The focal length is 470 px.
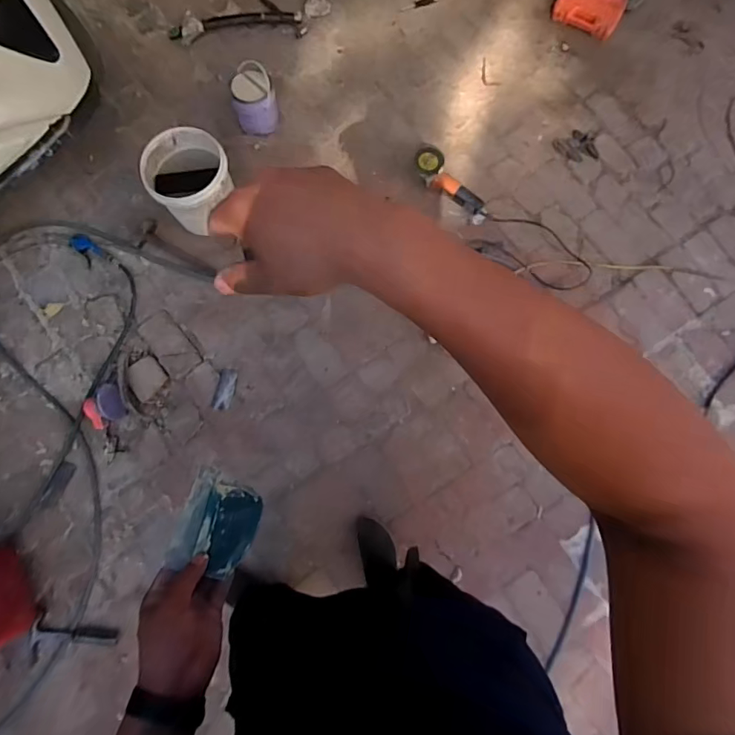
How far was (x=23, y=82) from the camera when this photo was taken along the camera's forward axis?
1.225m

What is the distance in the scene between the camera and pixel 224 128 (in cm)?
179.6

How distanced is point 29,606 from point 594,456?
1775mm

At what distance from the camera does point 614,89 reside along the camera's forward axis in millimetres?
1777

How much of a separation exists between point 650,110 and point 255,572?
2.159 meters

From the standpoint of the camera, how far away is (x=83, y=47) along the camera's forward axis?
1.399m

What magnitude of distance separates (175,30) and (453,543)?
2179 millimetres

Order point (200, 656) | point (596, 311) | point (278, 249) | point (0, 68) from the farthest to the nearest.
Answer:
point (596, 311)
point (0, 68)
point (200, 656)
point (278, 249)

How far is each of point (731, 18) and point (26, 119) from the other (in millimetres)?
2541

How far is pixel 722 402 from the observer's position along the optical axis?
1.573 meters

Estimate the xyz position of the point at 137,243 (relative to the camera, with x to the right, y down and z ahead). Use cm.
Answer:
(-82.8, -44.8, 167.0)

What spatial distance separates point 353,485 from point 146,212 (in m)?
1.222

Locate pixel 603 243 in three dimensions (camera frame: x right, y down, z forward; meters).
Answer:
(0.835, -0.438, 1.662)

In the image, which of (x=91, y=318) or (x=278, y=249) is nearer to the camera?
(x=278, y=249)

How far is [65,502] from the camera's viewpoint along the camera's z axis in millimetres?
1529

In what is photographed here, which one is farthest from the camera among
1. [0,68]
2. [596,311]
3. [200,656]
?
[596,311]

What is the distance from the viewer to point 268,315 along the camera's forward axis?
156.8cm

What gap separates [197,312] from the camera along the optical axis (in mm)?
1630

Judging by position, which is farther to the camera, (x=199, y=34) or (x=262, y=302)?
(x=199, y=34)

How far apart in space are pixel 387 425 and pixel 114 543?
937mm

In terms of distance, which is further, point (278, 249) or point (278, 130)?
point (278, 130)

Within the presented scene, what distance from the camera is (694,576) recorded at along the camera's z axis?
24.2cm

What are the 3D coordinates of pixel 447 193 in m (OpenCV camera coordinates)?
(0.283, -0.619, 1.660)
